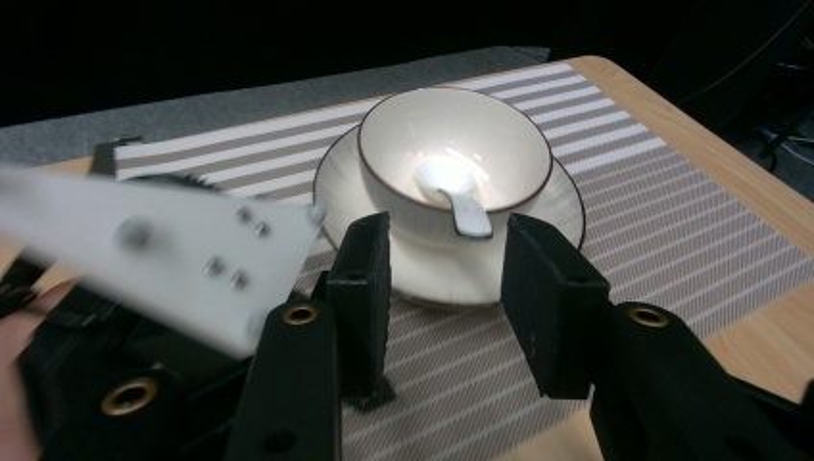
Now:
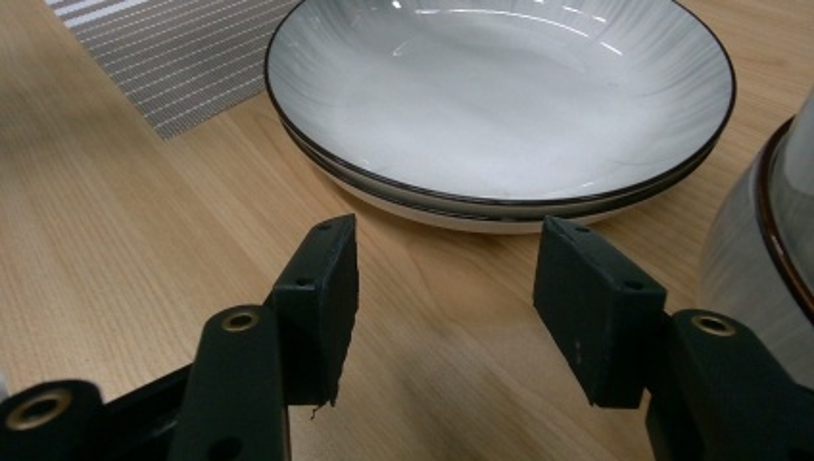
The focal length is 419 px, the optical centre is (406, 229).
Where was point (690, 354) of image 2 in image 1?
on the gripper
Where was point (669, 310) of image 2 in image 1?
on the gripper
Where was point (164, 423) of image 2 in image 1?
on the gripper
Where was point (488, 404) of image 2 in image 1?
out of view
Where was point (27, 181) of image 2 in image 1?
out of view
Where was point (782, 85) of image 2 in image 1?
out of view
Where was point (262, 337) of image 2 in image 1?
on the gripper
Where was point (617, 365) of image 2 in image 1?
on the gripper
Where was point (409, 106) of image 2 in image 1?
out of view
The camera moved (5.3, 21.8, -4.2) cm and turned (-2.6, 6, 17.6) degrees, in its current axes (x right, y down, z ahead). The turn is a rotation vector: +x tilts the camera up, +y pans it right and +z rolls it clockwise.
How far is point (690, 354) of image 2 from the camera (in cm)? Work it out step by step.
Same point in image 1: it moves with the camera, so can't triangulate
Depth by eye ≈ 5.9 cm
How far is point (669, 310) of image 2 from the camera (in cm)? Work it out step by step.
Same point in image 1: it moves with the camera, so can't triangulate
Depth by eye ≈ 13.3 cm
